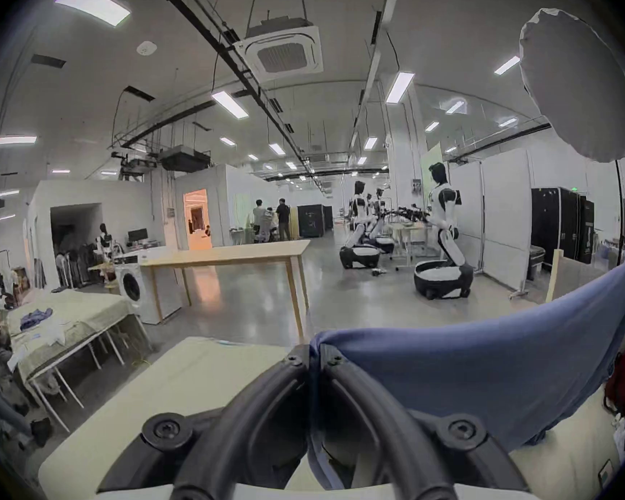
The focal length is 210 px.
[request] distance pixel (217, 221) and pixel (200, 180)
[meters] Just the number.
[reply] 1.64
[request] What distance is pixel (277, 337) from the camera at in meters? Just the number.
[reply] 1.73
[request] how much further is pixel (220, 98) than pixel (439, 216) from the cam
[meters] Just the number.
[reply] 0.88
[request] Distance of pixel (304, 311) relative to pixel (204, 105) in meters? Just the number.
[reply] 4.56
[request] How far from the camera would you say pixel (217, 221) is in meters? Just the number.
[reply] 6.56
[request] Taking depth into account, what's the distance between pixel (277, 337) and pixel (439, 216) in meters? Just the number.
[reply] 2.10
[request] Would you say pixel (304, 311) or pixel (204, 105) is farther from the camera?
[reply] pixel (204, 105)
